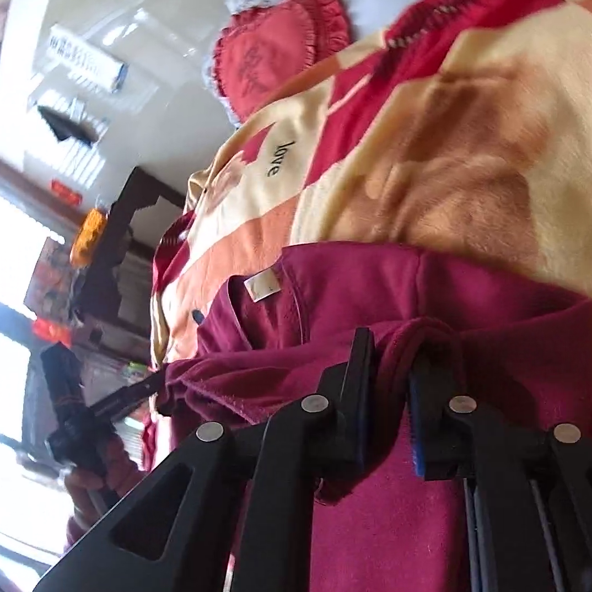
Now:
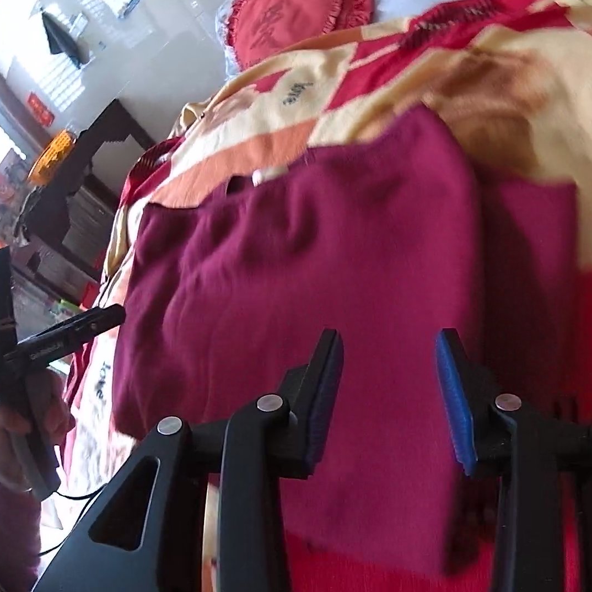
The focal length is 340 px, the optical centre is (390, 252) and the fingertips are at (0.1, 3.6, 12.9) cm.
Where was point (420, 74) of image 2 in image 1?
[389, 124]
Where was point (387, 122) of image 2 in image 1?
[359, 207]
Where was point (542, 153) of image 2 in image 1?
[548, 225]
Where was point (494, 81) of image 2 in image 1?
[475, 120]
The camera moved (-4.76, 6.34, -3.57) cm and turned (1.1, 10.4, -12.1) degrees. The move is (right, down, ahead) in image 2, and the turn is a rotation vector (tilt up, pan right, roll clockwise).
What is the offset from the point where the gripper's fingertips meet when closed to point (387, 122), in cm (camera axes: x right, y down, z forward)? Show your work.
Match in image 1: (359, 207)
Lens distortion: small
Corrected for the turn = (359, 207) rotated by (-1.1, -10.4, 12.1) degrees = (306, 200)
Disparity in x = 306 - 387 = -81 px
Pixels from centre = 306 - 390 = -84 px
Depth = (focal length × move right - pixels from centre × move ahead) / disparity = (340 × (-4.76) - (-84) × (-3.57)) / (-81) = (-1618.4 - 299.88) / (-81) = -1918.28 / (-81) = 23.7 cm
Right of the camera ≈ -0.2 cm
Down from the camera ≈ -9.5 cm
Offset = (right, down, depth) - fingertips = (-0.2, -9.5, 23.7) - (0.1, 3.6, 12.9) = (-0.3, -13.1, 10.8) cm
Would closing now pinch that exact spot? no
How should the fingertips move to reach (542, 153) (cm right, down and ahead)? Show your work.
Match in image 1: (548, 225)
Lens distortion: too large to triangulate
Depth ≈ 18.2 cm
Right of the camera ≈ 9.0 cm
Down from the camera ≈ -5.9 cm
Offset = (right, down, depth) - fingertips = (9.0, -5.9, 18.2) - (0.1, 3.6, 12.9) = (8.9, -9.5, 5.3) cm
Would closing now pinch that exact spot? no
